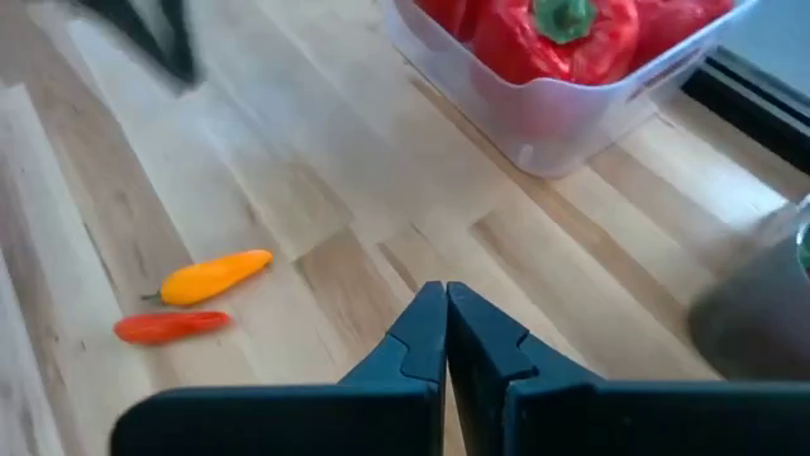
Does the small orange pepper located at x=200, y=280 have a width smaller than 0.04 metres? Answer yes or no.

Yes.

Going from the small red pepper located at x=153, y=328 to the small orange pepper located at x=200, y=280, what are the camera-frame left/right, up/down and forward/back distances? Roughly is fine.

0.02 metres right, then 0.02 metres up, then 0.01 metres forward.

